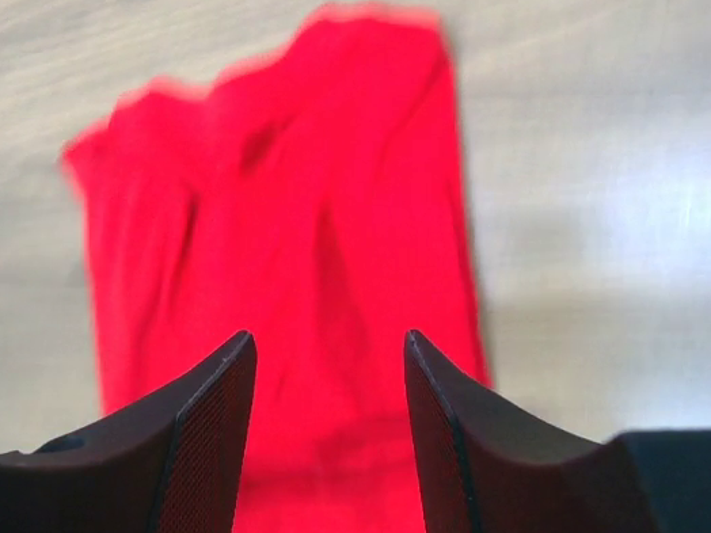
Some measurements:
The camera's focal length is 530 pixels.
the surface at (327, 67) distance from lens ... 27.8 centimeters.
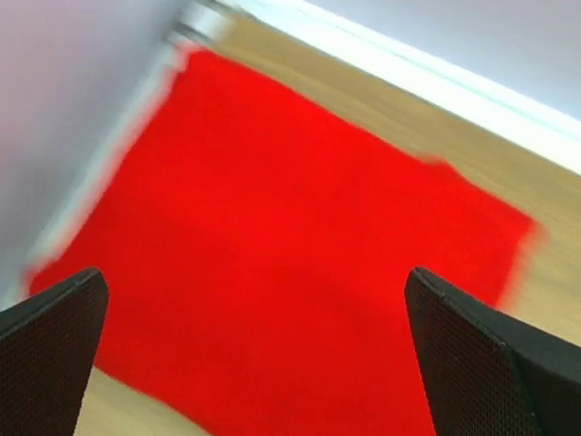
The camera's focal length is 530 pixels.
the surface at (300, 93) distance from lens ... 37.0 centimeters.
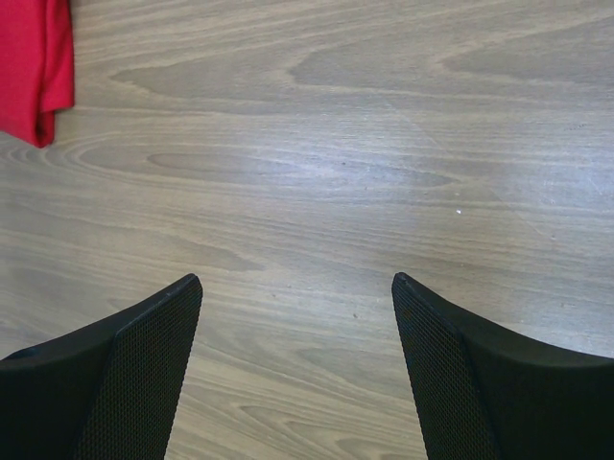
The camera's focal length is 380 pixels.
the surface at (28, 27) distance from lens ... 35.8 centimeters.
